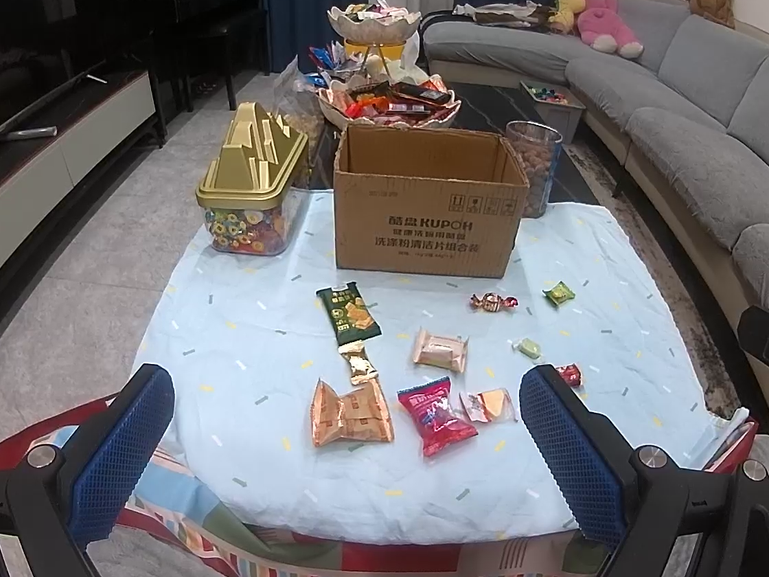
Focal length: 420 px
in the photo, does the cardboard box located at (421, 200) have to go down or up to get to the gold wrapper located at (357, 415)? Down.
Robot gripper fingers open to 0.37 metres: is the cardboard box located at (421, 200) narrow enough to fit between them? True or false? True.
